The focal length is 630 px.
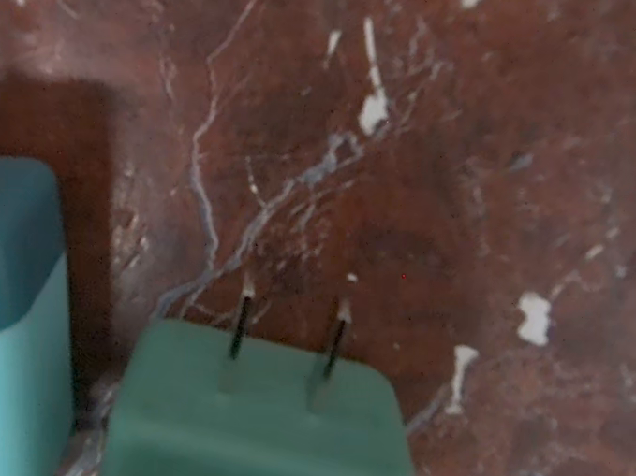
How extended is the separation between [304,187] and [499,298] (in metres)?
0.035

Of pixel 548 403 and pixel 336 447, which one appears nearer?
pixel 336 447

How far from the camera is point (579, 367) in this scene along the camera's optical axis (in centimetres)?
11.0

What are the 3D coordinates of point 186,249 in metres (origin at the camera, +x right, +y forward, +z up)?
(-0.021, 0.098, -0.002)

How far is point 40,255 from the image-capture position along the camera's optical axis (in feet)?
0.264

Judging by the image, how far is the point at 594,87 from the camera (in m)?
0.093

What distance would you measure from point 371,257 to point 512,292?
2.2 cm

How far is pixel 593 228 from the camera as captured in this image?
0.101m

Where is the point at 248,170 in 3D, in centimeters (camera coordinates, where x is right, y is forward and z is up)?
(-1.1, 9.4, 1.0)

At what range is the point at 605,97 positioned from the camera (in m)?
0.093

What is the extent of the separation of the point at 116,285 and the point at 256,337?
0.079 feet

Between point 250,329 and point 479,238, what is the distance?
1.50 inches

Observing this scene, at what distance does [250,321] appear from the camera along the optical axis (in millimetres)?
103

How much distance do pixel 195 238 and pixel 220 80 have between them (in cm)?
2.4

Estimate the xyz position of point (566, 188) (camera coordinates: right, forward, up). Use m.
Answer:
(0.035, 0.098, 0.007)

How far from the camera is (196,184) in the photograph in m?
0.094

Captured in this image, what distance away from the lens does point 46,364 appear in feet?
0.278

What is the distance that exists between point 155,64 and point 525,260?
0.062 meters

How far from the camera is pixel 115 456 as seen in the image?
82 mm
